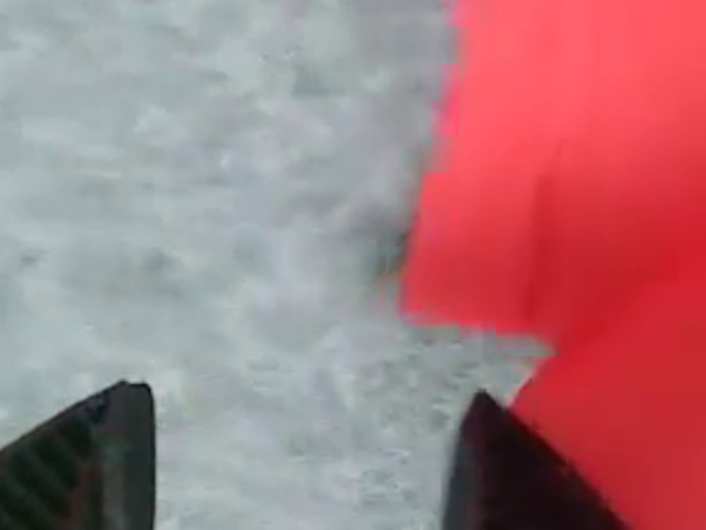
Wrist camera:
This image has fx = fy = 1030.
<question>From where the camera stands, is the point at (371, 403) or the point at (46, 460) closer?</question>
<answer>The nearer one is the point at (46, 460).</answer>
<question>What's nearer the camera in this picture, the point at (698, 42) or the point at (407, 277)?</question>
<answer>It looks like the point at (698, 42) is nearer.</answer>
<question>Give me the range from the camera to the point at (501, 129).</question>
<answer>Roughly 0.142 metres from the viewpoint.</answer>
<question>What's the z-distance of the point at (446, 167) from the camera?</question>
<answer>Around 0.146 metres.</answer>
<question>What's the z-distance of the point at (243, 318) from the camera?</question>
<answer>0.163 metres, roughly.</answer>
